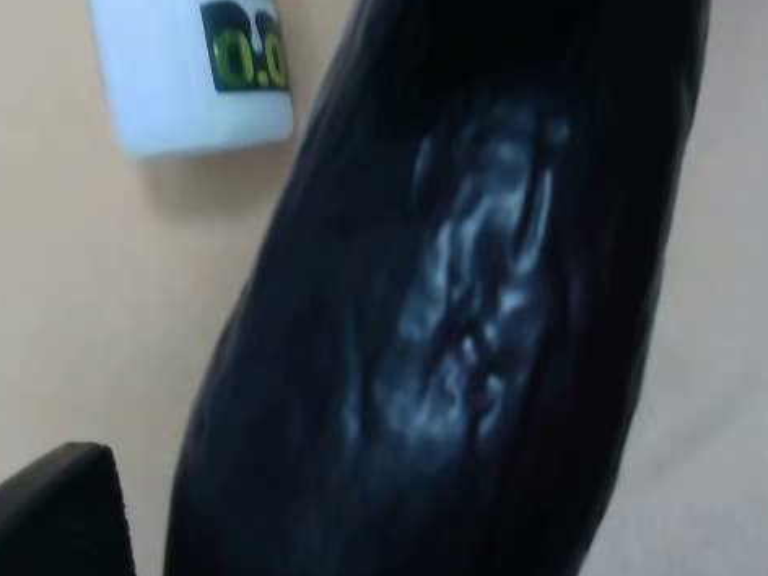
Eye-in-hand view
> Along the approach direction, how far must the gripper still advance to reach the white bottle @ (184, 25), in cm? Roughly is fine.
Looks like 19 cm.
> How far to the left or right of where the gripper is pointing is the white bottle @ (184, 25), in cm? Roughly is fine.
It's 9 cm left.
